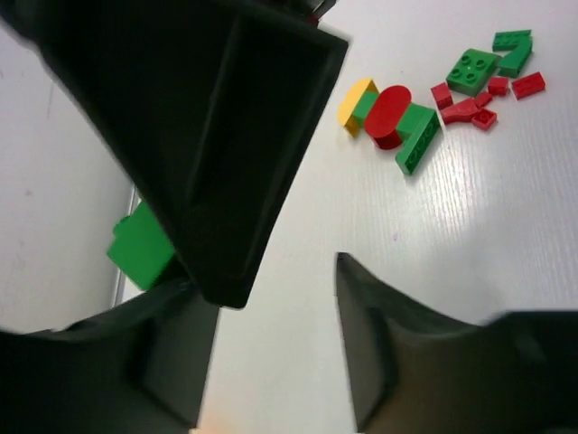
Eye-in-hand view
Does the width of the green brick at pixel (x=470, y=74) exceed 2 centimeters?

yes

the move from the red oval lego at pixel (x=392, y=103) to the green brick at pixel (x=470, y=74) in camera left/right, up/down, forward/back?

right: 7.4 centimeters / up: 2.3 centimeters / back: 2.0 centimeters

